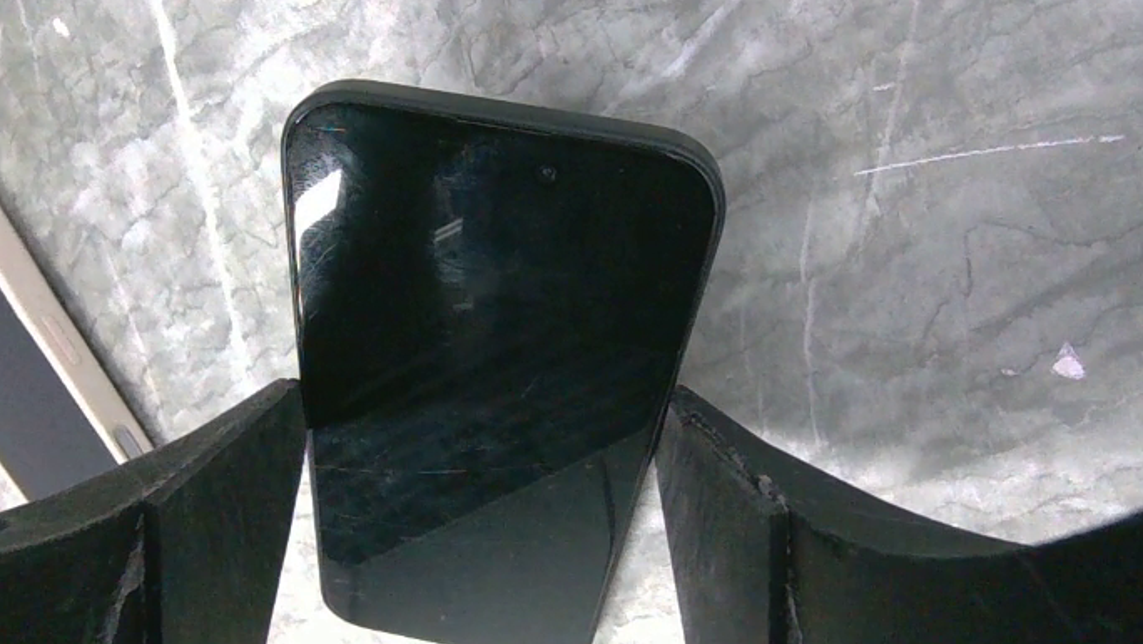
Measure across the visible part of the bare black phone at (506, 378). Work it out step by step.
True size: about 6.8 cm
Edge pixels: (298, 343), (664, 406)
Size in the image = sqrt((664 - 298)^2 + (406 - 343)^2) = 371 px
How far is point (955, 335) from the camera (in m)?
0.124
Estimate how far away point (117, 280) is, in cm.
20.7
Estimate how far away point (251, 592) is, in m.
0.115
